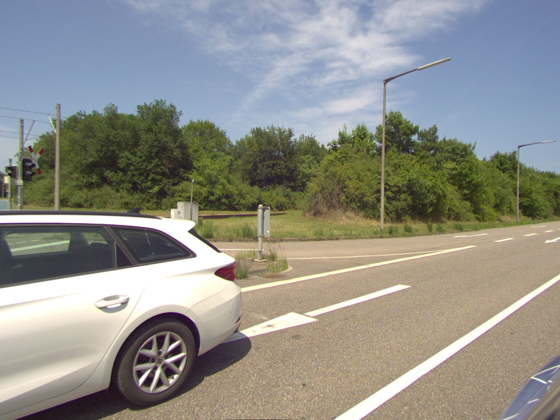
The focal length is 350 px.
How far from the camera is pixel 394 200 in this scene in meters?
27.0

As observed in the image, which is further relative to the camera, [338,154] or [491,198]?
[491,198]

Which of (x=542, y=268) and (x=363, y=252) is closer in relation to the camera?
(x=542, y=268)

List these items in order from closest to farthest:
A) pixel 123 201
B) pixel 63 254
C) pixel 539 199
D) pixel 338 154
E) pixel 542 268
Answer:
pixel 63 254 → pixel 542 268 → pixel 338 154 → pixel 123 201 → pixel 539 199

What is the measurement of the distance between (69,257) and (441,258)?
34.0 feet

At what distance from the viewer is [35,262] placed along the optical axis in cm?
330

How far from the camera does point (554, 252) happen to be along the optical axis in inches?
502

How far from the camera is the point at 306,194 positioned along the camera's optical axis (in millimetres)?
29555

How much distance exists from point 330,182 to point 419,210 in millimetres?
7907

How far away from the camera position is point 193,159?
44.4 meters

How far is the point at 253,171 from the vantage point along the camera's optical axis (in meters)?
56.5

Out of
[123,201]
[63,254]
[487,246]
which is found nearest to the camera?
[63,254]

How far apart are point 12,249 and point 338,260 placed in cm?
875

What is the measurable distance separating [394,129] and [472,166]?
29.6 feet

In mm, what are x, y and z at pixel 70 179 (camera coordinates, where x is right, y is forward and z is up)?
(-24596, 39577, 3458)

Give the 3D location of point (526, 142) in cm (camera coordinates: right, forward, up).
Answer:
(2761, 4022, 722)

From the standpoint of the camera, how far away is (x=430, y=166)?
97.3ft

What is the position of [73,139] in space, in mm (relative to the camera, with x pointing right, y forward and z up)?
(-25310, 41272, 8321)

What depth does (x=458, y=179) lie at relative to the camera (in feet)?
119

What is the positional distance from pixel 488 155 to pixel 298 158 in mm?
28651

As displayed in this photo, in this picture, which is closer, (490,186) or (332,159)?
(332,159)

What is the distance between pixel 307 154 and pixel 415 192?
112 ft

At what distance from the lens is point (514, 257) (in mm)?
11150
